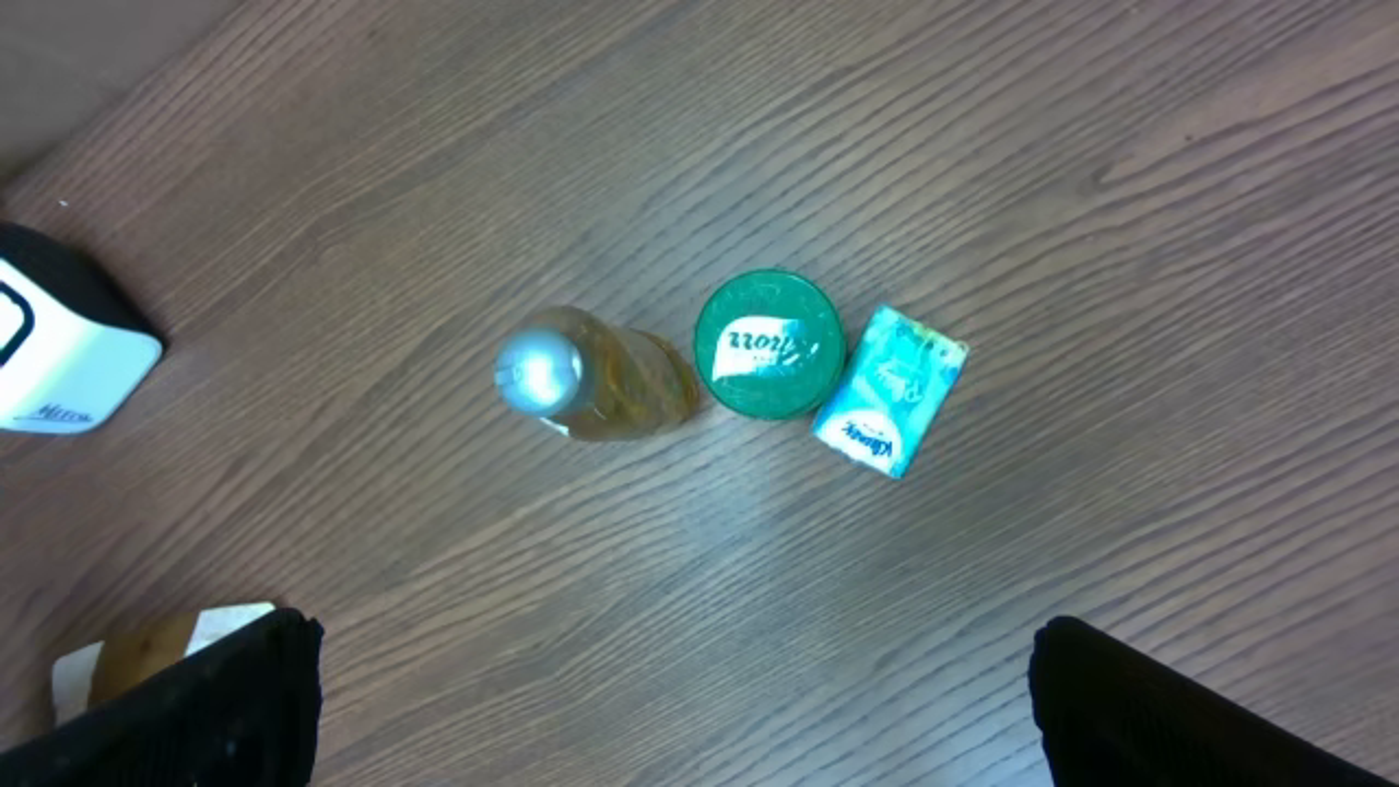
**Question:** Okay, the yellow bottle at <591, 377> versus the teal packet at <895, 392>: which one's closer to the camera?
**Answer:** That would be the yellow bottle.

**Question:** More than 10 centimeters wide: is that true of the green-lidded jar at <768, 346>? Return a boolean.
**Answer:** false

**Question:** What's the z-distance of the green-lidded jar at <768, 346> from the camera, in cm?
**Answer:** The camera is 29.7 centimeters from the green-lidded jar at <768, 346>.

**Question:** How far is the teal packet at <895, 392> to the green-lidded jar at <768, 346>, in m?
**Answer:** roughly 0.085 meters

